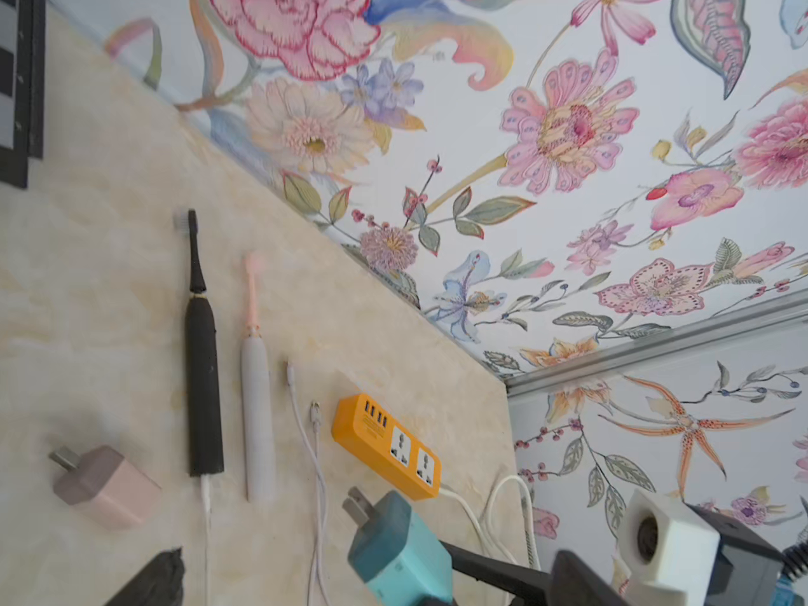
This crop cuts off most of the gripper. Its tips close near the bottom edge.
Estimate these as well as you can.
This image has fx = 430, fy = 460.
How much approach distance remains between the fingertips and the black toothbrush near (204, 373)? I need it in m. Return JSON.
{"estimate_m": 0.225}
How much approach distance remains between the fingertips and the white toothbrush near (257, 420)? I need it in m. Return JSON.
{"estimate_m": 0.232}
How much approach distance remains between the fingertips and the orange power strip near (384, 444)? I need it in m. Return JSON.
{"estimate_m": 0.302}
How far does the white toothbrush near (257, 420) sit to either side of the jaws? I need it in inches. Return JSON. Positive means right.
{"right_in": -3.7}
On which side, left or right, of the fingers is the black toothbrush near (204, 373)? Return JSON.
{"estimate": "left"}
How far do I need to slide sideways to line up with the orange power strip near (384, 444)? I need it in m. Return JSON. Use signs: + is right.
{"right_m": 0.018}
